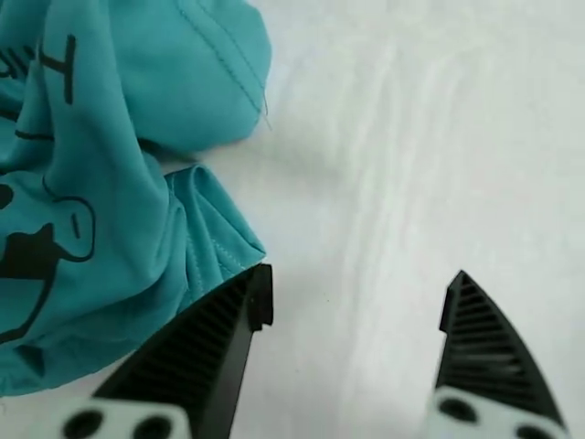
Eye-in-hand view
Which object, pixel (411, 150) or the crumpled teal shirt at pixel (101, 183), has more distance to the camera? Answer in a sentence. Between pixel (411, 150) and the crumpled teal shirt at pixel (101, 183), the greater distance from the camera belongs to pixel (411, 150).
What's the length of the vector from the crumpled teal shirt at pixel (101, 183) to pixel (411, 150)? Answer in a sentence. In the real scene, the crumpled teal shirt at pixel (101, 183) and pixel (411, 150) are separated by 113mm, point to point.
Going by depth from the camera, is pixel (415, 58) the nearer one relative to pixel (518, 353)? Write 1 for yes and 0 for no. 0
What distance separates pixel (514, 133) from the camera? Answer in a sentence. From where the picture was taken, pixel (514, 133) is about 155mm away.
How far back from the lens is pixel (196, 218)? Answer in a sentence. The distance from the camera to pixel (196, 218) comes out to 163mm.
i need the depth for pixel (164, 273)
Answer in a sentence. The range from the camera to pixel (164, 273) is 158mm.
Need depth of pixel (189, 234) from the camera. Answer in a sentence. Seen from the camera, pixel (189, 234) lies at a depth of 166mm.
Pixel (518, 353) is how far from pixel (415, 58)? Tell me briefly. Straight-line distance, pixel (415, 58) to pixel (518, 353): 107mm.
